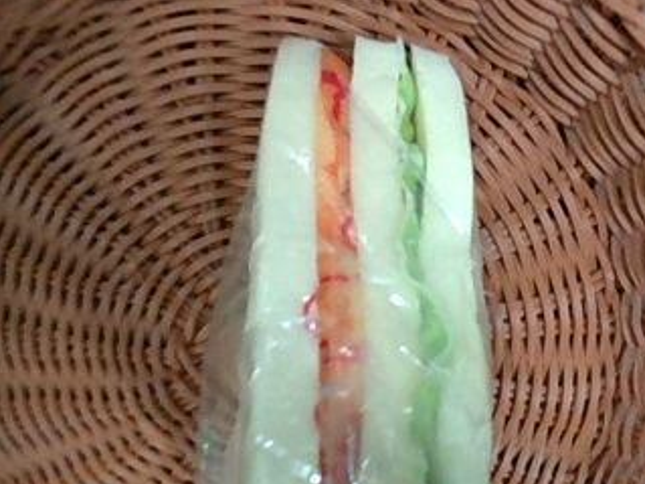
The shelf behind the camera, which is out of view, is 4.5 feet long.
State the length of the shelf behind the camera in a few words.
4.5 feet
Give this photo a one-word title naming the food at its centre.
Sandwich
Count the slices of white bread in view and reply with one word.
Three
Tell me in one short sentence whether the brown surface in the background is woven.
Yes, the brown surface is woven.
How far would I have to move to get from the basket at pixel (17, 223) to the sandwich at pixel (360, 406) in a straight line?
14.3 centimetres.
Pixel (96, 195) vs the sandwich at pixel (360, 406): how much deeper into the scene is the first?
9.7 centimetres.
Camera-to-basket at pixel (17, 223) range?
24.3 centimetres.
